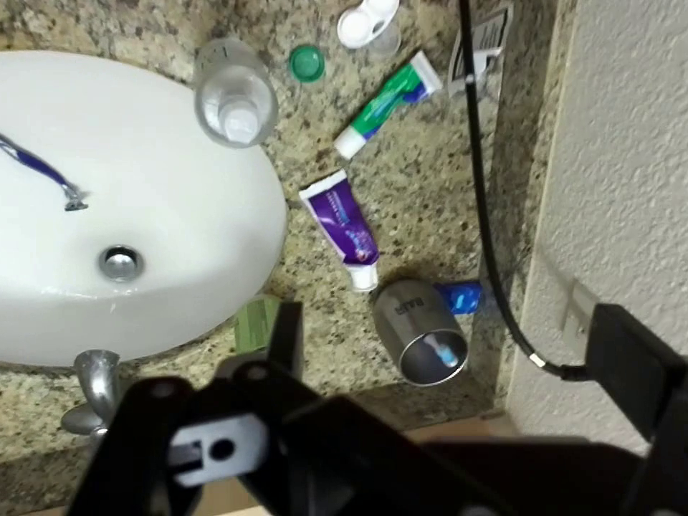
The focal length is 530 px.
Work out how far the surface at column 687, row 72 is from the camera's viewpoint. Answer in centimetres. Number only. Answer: 37.0
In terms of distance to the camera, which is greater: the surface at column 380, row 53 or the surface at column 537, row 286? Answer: surface at column 537, row 286
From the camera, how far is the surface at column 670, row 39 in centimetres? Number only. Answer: 37.9
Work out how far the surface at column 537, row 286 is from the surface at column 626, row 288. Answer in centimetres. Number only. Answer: 12.5
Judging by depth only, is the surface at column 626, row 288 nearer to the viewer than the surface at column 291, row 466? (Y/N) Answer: N
